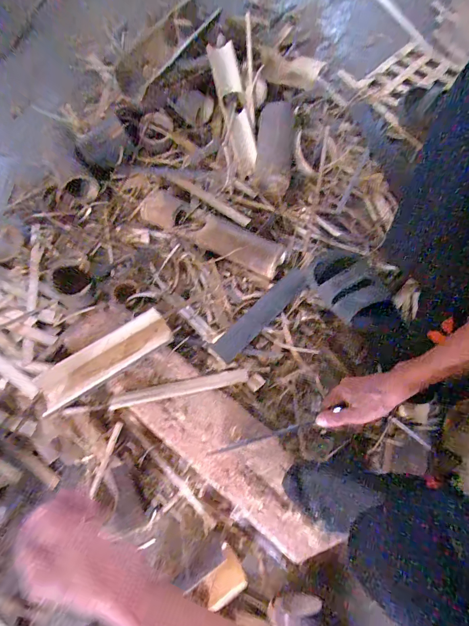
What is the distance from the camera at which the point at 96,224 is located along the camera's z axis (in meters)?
0.696

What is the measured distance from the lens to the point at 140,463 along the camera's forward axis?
54.0cm

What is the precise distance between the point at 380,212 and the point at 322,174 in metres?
0.148

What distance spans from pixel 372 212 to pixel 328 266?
0.561 ft

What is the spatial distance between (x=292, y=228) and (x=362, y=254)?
148mm

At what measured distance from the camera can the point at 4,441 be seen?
0.565 m

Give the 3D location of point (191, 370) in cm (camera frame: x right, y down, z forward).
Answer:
(-7.4, 10.0, 56.3)

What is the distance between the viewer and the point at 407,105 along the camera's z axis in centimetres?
73.1

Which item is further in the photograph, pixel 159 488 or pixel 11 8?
pixel 11 8

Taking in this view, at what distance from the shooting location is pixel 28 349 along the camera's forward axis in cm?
58.5

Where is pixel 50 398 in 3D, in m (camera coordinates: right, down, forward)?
(-0.311, 0.145, 0.549)

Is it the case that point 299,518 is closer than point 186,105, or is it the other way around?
point 299,518

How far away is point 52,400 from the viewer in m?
0.547

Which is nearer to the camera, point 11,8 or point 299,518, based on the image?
point 299,518

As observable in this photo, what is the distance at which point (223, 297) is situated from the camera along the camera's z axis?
0.617 metres

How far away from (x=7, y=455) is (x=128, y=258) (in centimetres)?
41.2

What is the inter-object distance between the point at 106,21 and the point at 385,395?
35.04 inches

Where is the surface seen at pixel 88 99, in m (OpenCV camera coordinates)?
(-0.323, -0.473, 0.720)

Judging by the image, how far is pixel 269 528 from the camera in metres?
0.474

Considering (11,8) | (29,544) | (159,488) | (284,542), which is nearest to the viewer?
(29,544)

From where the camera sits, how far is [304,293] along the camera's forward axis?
0.618m

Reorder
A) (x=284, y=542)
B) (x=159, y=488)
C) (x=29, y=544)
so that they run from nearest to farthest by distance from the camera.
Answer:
(x=29, y=544) → (x=284, y=542) → (x=159, y=488)

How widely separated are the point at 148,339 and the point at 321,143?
552 mm
